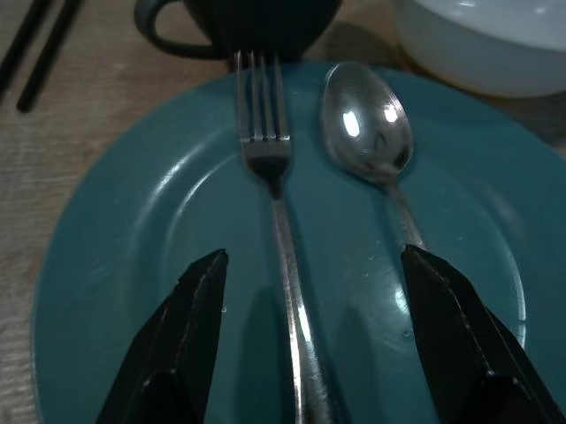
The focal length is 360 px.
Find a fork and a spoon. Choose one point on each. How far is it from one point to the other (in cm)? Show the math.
Fork: pixel (276, 193), depth ~ 15.2 cm
Spoon: pixel (368, 132), depth ~ 15.7 cm
Offset across the image ~ 4.8 cm
Depth offset = 15.7 - 15.2 = 0.5 cm
Total distance = sqrt(offset across the image**2 + depth offset**2) = sqrt(4.8**2 + 0.5**2) = 4.8 cm
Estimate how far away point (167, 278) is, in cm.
13.2
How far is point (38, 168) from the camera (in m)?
0.164
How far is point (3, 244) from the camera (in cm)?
14.2
